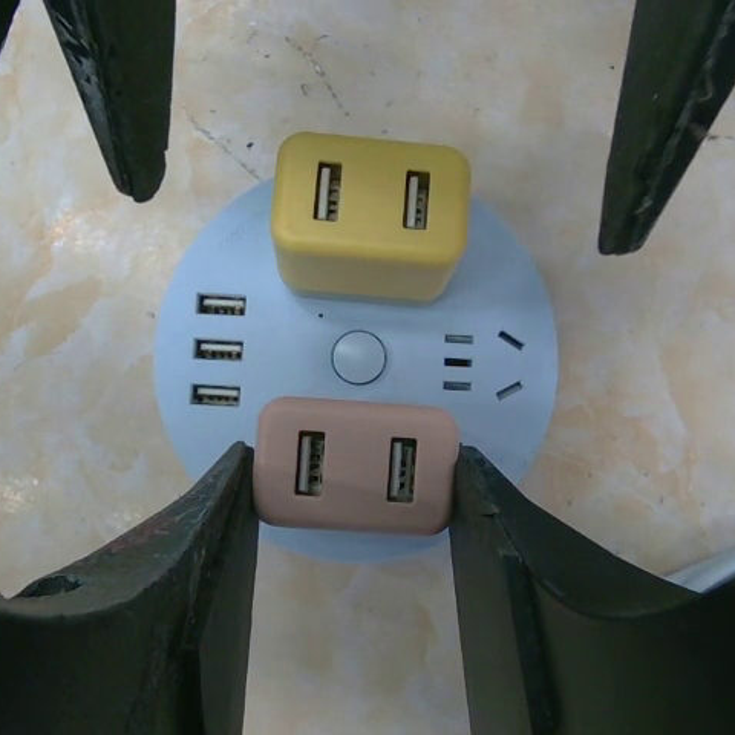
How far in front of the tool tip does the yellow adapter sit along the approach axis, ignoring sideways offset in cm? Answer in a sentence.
The gripper's remaining advance to be level with the yellow adapter is 3.2 centimetres.
